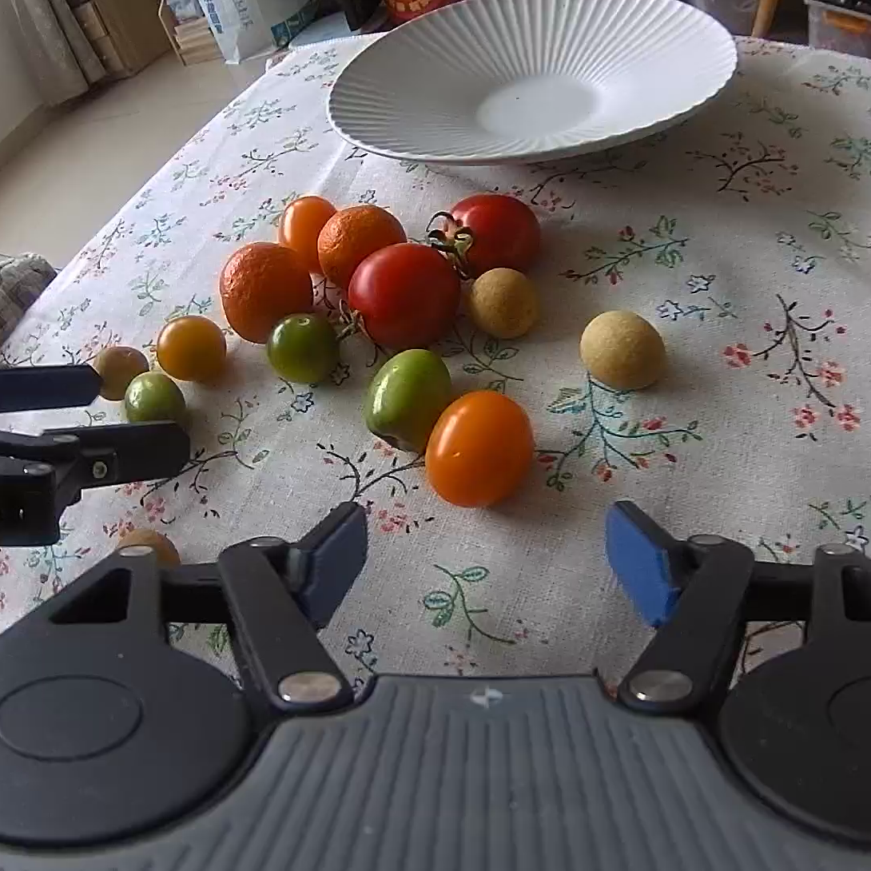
### Is the small orange tomato at [482, 439] more than 5 cm in width?
A. No
B. Yes
A. No

### Who's farther from the camera here, the small orange tomato at [482, 439] or the white ribbed plate at [526, 75]?
A. the small orange tomato
B. the white ribbed plate
B. the white ribbed plate

### How much is the distance from the green fruit at [407, 396] to the small orange tomato at [482, 439]?
A. 3 cm
B. 6 cm
A. 3 cm

